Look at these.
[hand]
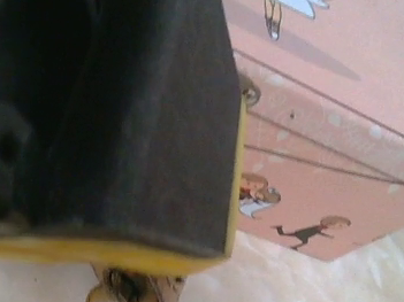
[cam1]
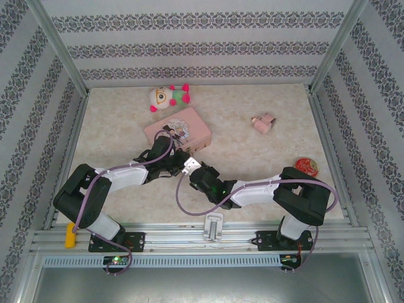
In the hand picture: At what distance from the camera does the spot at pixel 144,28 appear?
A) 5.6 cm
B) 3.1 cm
A
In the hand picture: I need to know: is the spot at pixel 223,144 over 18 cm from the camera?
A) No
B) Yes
A
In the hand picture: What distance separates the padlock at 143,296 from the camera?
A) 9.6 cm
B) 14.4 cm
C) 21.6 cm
A
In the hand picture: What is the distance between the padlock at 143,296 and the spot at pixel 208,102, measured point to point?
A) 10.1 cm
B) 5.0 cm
B
